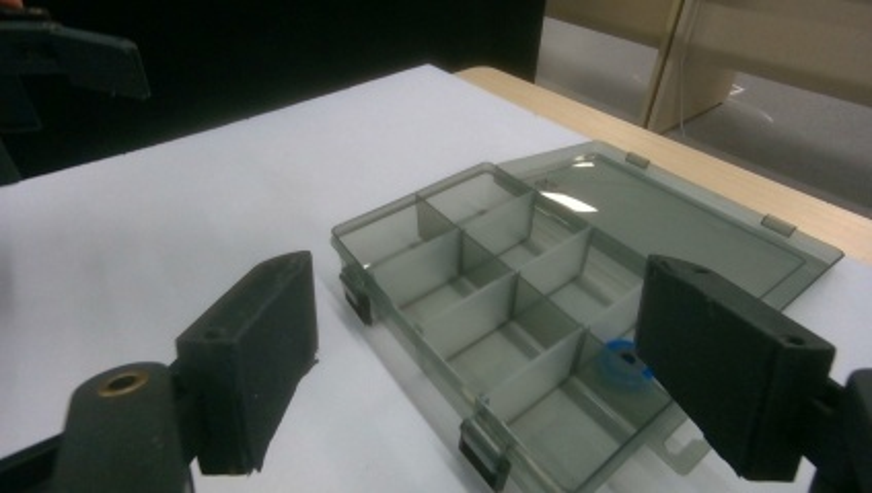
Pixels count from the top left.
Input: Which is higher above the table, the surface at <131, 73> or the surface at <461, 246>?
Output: the surface at <131, 73>
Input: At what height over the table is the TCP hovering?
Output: 5.3 inches
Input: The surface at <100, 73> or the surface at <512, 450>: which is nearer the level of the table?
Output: the surface at <512, 450>
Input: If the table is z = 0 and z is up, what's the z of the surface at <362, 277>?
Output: 1.5 inches
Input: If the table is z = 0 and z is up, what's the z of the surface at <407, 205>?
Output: 1.4 inches
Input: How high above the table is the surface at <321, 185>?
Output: 0.0 inches
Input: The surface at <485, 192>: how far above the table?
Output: 0.8 inches
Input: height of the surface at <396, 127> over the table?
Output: 0.0 inches
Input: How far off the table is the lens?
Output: 8.4 inches
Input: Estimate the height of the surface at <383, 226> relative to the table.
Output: 1.1 inches
